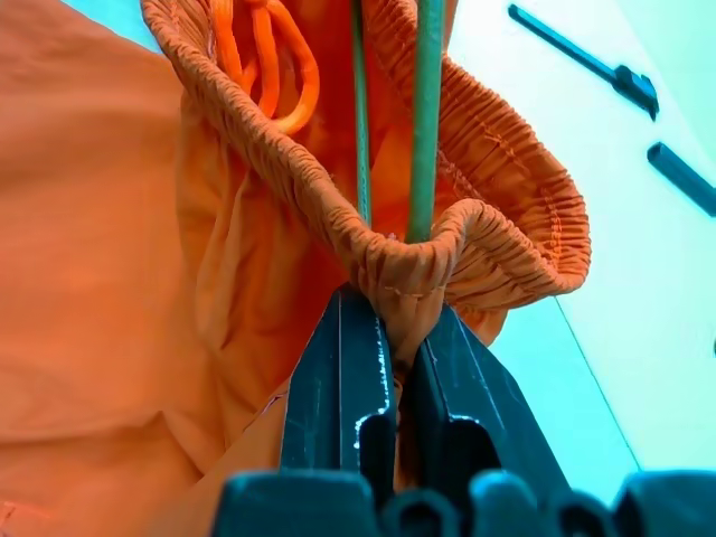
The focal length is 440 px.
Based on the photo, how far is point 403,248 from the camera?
65mm

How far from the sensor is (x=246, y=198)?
4.97 inches

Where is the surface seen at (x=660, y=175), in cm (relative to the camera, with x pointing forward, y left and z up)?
(47.4, -32.8, 9.7)

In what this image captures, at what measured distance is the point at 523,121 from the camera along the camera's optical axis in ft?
0.404

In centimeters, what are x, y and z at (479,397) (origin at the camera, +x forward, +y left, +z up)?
(6.2, -1.8, -1.8)

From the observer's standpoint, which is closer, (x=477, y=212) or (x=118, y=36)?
(x=477, y=212)

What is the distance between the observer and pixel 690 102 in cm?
54.1

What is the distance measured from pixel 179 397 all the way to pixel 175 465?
0.025 m

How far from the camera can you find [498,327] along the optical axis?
0.118m

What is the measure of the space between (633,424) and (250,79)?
33.7cm

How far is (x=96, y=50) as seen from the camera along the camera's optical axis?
0.234m

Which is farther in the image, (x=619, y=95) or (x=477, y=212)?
(x=619, y=95)

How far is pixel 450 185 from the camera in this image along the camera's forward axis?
13.4cm

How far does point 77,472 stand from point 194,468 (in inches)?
1.56

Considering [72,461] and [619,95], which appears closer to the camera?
[72,461]

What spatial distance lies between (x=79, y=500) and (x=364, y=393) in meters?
0.149

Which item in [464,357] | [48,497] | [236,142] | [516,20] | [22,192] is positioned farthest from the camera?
[516,20]

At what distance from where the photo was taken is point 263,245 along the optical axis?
0.130m

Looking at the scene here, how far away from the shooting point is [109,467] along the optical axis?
0.162 meters

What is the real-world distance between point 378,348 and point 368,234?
1.8cm

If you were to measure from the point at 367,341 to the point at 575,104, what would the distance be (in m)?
0.476

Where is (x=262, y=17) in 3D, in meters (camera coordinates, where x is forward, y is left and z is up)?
(0.144, 0.030, 0.081)

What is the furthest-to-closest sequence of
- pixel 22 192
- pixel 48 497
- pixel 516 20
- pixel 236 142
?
pixel 516 20, pixel 22 192, pixel 48 497, pixel 236 142
